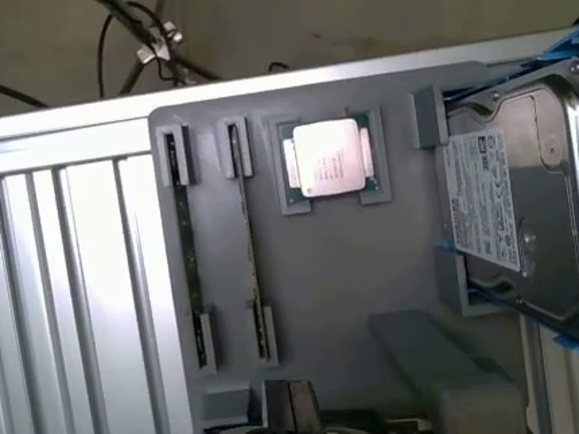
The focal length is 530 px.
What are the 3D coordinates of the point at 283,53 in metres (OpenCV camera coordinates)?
(-0.014, -0.361, 1.159)

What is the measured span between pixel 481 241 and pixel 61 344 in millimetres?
256

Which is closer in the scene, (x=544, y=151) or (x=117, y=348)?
(x=544, y=151)

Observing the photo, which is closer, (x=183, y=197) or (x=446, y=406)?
(x=446, y=406)

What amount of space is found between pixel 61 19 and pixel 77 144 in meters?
0.98

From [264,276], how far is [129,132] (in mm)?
122

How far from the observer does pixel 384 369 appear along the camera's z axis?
0.33 m

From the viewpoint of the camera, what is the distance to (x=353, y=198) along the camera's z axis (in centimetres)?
32.3

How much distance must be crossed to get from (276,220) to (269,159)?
1.45 inches

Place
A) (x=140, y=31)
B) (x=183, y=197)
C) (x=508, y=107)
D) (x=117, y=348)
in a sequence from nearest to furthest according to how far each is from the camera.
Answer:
(x=508, y=107)
(x=183, y=197)
(x=117, y=348)
(x=140, y=31)

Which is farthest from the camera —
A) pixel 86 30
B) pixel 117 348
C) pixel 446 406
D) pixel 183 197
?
pixel 86 30

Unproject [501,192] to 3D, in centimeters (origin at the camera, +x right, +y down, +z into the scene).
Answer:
(9.1, -1.1, 23.6)

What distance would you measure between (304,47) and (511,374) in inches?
37.59

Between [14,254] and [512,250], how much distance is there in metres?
0.28

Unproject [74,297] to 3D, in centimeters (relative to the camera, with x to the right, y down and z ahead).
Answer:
(-13.7, 5.1, 32.9)

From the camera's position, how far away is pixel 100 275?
1.075 feet

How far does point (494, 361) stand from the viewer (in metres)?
0.33

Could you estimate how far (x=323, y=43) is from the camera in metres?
1.17

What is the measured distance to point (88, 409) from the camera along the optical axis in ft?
1.09

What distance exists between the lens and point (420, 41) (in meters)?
1.18

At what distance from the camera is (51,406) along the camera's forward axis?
33.1 cm

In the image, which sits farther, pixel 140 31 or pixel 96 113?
pixel 140 31

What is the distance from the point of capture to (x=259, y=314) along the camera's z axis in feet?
1.01
